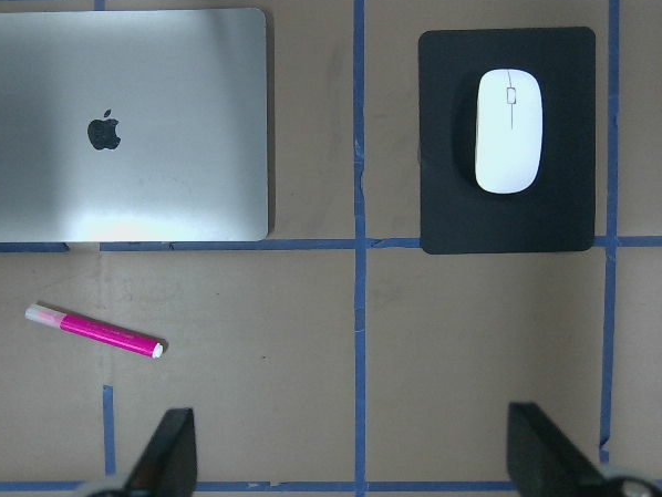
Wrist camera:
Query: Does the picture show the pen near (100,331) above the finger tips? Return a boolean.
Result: true
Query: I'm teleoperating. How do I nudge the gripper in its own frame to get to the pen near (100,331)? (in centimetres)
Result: 21.3 cm left, 7.4 cm down and 32.5 cm forward
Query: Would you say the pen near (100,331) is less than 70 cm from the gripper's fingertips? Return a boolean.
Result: true
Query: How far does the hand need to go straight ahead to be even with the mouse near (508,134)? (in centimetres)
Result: 31.3 cm
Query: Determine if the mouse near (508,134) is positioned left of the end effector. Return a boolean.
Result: false
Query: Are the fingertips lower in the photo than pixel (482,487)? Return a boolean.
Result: false
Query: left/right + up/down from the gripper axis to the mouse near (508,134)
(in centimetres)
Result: 16.4 cm right and 11.0 cm up
